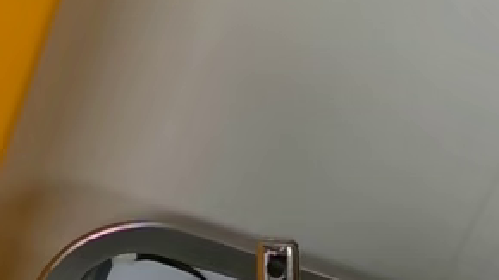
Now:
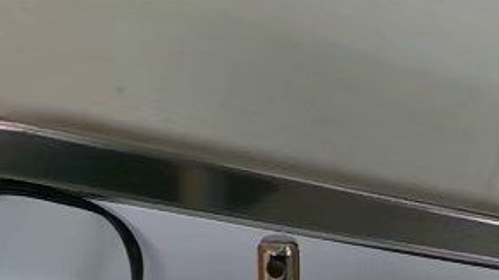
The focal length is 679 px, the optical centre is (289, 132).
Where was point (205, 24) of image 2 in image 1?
[279, 170]
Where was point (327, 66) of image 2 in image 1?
[348, 201]
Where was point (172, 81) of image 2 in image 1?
[254, 202]
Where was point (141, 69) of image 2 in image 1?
[237, 193]
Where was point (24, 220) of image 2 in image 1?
[152, 276]
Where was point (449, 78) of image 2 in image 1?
[423, 216]
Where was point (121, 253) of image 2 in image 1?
out of view
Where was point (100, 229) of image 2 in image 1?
out of view
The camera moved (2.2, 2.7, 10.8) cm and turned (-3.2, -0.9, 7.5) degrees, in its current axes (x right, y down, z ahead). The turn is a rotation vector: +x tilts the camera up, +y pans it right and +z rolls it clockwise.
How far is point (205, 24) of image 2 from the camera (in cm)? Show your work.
Same point in image 1: (279, 170)
Lens distortion: small
Corrected for the turn = (279, 170) rotated by (3.2, 0.9, -7.5) degrees = (292, 132)
Shift in y = 132 - 24 = 108 px
Pixels from centre = 132 - 132 = 0 px
Depth = (focal length * move down - pixels from centre * move ahead) / shift = (679 * 2.7 - 0 * 10.8) / 108 = (1833.3 - 0) / 108 = 1833.3 / 108 = 17.0 cm
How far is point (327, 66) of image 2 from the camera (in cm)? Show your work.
Same point in image 1: (348, 201)
Lens distortion: small
Corrected for the turn = (348, 201) rotated by (3.2, 0.9, -7.5) degrees = (365, 154)
Shift in y = 154 - 66 = 88 px
Pixels from centre = 154 - 132 = 22 px
Depth = (focal length * move down - pixels from centre * move ahead) / shift = (679 * 2.7 - 22 * 10.8) / 88 = (1833.3 - 237.6) / 88 = 1595.7 / 88 = 18.1 cm
